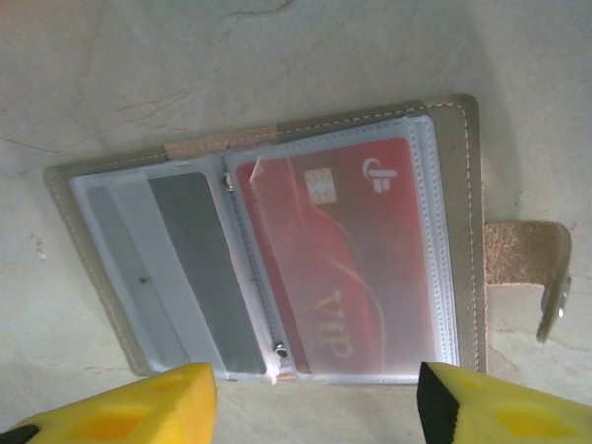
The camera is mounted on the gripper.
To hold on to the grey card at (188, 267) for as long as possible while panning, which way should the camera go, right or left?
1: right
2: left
2
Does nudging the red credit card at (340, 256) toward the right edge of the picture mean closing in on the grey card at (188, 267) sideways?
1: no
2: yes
1
